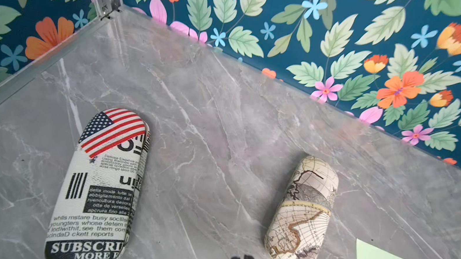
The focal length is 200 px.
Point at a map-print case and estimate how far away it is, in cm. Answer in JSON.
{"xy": [303, 215], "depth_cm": 23.6}
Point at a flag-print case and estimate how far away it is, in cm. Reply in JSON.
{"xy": [97, 191], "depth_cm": 18.4}
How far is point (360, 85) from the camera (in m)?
0.401
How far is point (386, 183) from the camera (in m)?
0.375
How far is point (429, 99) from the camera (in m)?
0.390
